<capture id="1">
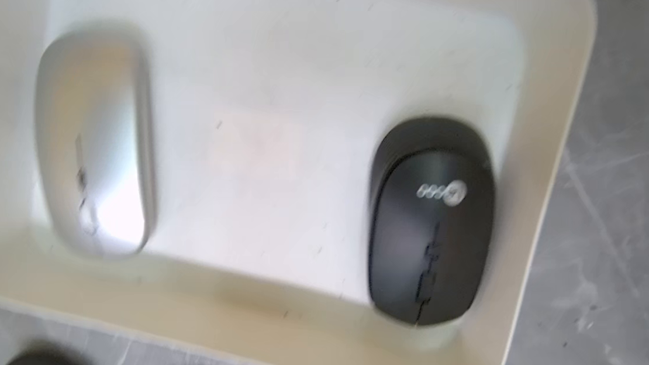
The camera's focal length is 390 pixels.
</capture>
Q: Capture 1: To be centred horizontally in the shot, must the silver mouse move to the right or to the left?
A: right
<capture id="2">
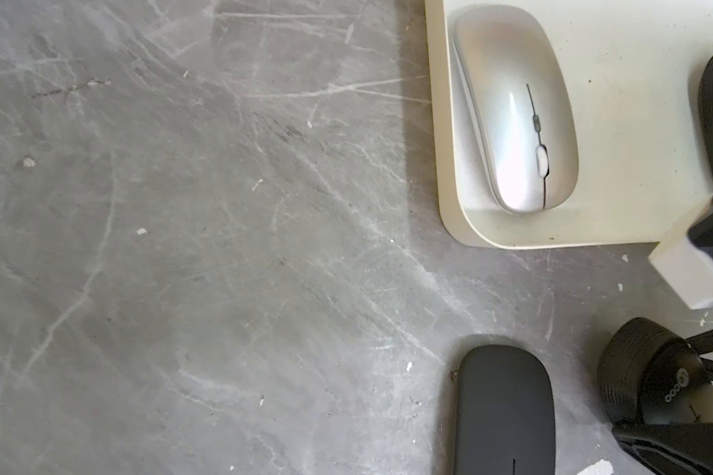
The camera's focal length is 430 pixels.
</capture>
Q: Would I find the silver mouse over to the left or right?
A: right
